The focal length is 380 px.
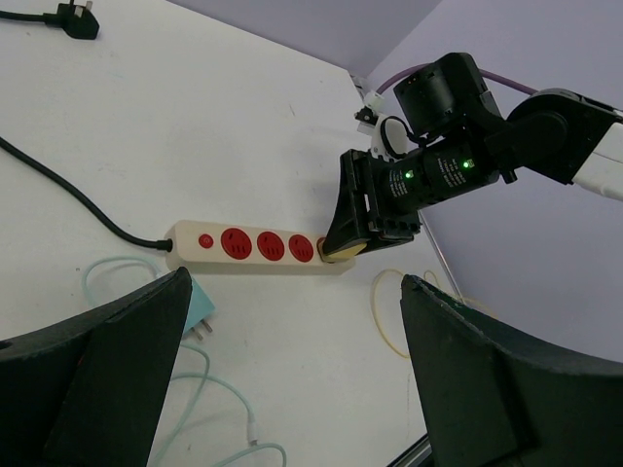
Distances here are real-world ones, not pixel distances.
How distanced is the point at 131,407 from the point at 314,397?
346 millimetres

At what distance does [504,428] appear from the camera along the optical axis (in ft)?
0.226

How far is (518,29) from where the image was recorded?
2.220ft

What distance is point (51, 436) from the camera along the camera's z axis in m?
0.072

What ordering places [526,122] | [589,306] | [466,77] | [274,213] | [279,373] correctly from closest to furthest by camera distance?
1. [526,122]
2. [466,77]
3. [279,373]
4. [274,213]
5. [589,306]

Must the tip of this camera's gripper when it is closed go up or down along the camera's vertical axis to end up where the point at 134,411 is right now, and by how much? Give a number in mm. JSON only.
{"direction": "down", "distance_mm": 31}

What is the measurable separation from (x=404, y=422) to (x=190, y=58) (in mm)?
576

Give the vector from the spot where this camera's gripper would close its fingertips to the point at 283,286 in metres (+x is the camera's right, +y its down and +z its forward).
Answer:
(-0.026, 0.043, 0.311)

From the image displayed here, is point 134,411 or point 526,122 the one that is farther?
point 526,122

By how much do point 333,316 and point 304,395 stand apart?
11.1 cm

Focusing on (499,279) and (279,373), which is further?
(499,279)

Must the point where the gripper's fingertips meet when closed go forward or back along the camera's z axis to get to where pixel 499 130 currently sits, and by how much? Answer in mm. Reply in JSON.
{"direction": "forward", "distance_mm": 165}

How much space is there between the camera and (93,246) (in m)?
0.343

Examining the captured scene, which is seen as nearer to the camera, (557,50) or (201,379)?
(201,379)

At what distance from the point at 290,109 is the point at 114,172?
1.112 ft

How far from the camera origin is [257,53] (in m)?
0.658

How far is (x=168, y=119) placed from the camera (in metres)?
0.465

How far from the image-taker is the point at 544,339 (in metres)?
0.680

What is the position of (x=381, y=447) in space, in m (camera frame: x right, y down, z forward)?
(0.083, 0.248, 0.444)

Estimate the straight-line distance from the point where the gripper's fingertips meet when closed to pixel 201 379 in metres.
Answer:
0.250

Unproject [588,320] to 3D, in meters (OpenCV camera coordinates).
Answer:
(0.466, 0.142, 0.630)

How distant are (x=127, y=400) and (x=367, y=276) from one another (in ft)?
1.600

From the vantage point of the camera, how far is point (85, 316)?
0.317ft

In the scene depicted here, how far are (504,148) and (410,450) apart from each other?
1.230 feet

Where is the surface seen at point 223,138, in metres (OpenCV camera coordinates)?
(-0.116, -0.131, 0.510)

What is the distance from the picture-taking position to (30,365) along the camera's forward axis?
0.065m

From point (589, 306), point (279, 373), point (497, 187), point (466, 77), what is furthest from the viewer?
point (497, 187)
